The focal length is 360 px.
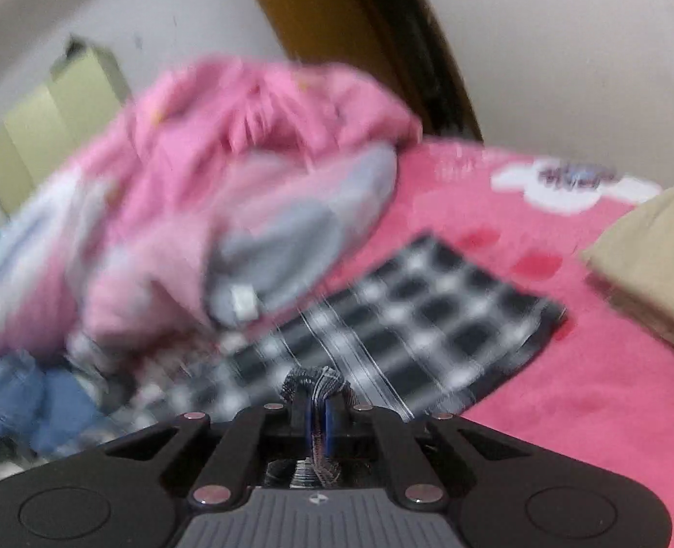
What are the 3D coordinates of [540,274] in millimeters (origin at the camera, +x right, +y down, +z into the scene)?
(188, -3, 300)

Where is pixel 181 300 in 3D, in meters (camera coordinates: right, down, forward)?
(-0.181, 0.029, 0.397)

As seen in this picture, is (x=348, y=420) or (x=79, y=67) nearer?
(x=348, y=420)

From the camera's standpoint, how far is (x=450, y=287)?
0.34 metres

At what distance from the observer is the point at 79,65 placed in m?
1.40

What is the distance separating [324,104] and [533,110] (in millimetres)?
1022

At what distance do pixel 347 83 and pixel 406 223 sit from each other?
18.09 inches

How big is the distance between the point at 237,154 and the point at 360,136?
259 mm

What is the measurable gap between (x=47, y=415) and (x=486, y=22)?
182.6 cm

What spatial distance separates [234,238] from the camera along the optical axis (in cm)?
45.2

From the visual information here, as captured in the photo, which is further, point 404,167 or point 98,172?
point 404,167

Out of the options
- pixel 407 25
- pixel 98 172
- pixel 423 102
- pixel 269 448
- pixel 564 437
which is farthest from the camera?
pixel 423 102

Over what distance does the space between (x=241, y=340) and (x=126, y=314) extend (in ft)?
0.47

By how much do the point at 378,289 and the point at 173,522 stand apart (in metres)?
0.36

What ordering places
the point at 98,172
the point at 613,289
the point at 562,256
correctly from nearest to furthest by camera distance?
the point at 613,289 → the point at 562,256 → the point at 98,172

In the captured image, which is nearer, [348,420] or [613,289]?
[348,420]

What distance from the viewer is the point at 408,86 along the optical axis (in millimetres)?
2254

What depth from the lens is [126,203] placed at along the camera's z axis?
1.831 feet

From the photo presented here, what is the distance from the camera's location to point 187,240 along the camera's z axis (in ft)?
1.38

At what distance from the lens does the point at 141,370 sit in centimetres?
44.6

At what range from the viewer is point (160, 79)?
28.08 inches

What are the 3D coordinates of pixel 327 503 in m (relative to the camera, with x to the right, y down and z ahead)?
(-0.001, 0.038, 0.052)

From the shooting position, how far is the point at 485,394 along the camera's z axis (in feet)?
0.74
